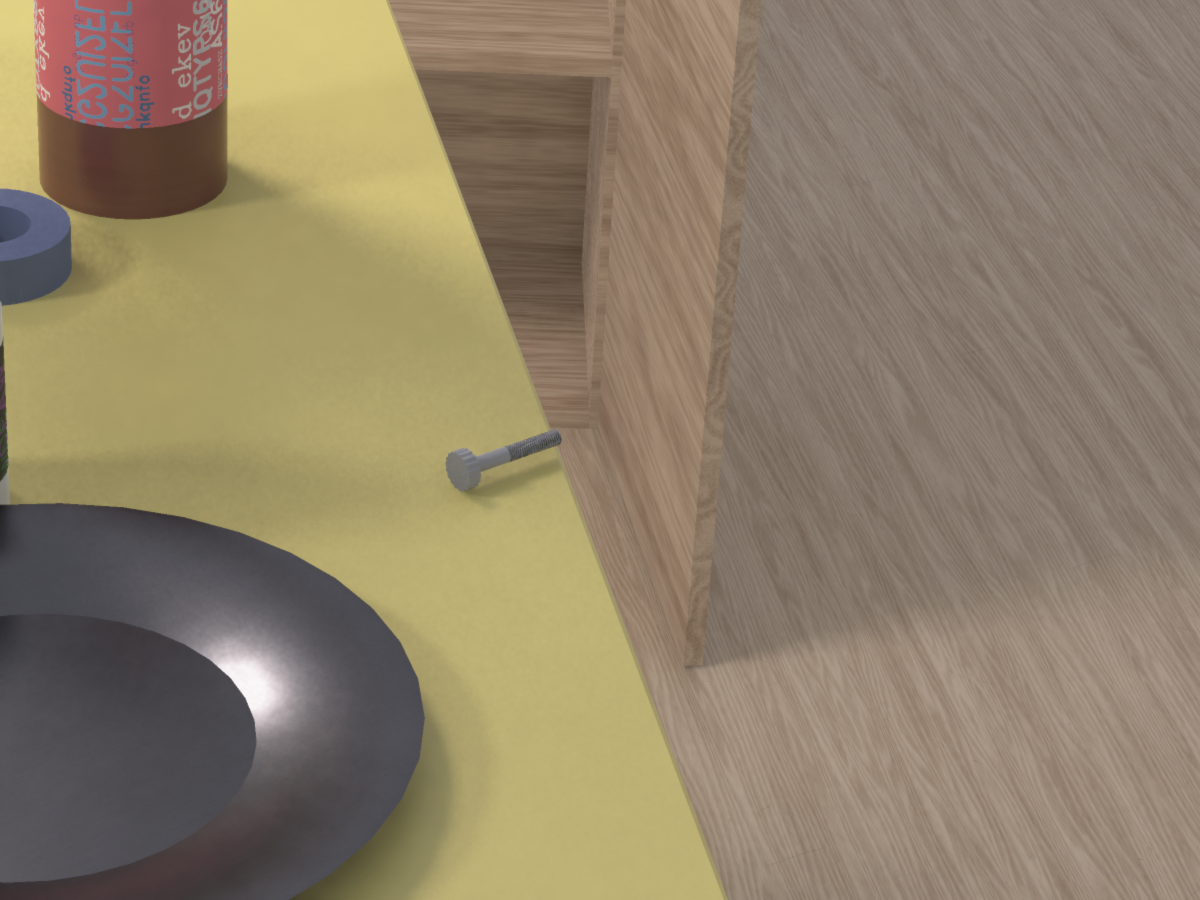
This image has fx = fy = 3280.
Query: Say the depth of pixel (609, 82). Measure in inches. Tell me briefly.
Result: The camera sees pixel (609, 82) at a depth of 98.1 in.
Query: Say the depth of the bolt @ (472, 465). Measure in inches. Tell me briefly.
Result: The camera sees the bolt @ (472, 465) at a depth of 44.7 in.
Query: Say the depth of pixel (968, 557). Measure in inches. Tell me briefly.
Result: The camera sees pixel (968, 557) at a depth of 98.2 in.
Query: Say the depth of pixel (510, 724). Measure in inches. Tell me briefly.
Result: The camera sees pixel (510, 724) at a depth of 40.4 in.
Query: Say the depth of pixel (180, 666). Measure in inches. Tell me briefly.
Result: The camera sees pixel (180, 666) at a depth of 40.7 in.
